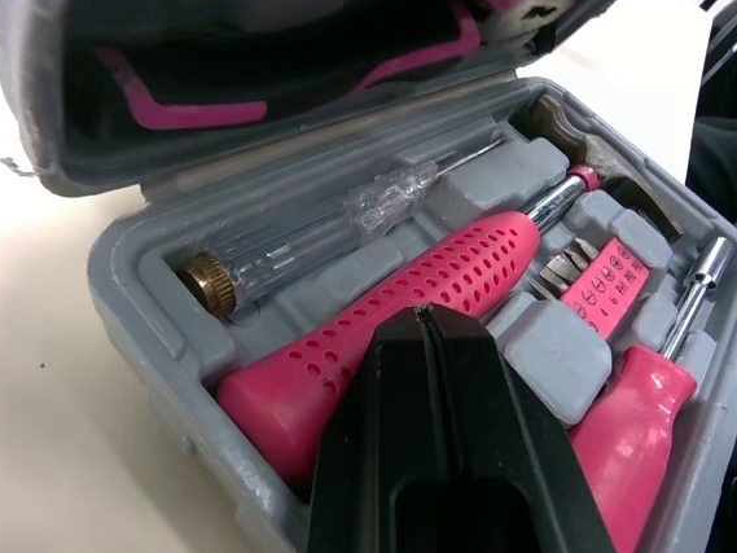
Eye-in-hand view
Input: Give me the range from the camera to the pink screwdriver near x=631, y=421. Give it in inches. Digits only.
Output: 4.3
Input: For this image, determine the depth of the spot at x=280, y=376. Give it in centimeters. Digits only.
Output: 9.0
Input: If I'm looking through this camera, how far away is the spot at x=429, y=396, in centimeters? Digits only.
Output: 6.4
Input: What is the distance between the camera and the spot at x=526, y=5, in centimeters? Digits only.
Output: 14.9
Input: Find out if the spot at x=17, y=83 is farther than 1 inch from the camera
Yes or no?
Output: Yes.
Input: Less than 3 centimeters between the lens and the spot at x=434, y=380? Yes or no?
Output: No.
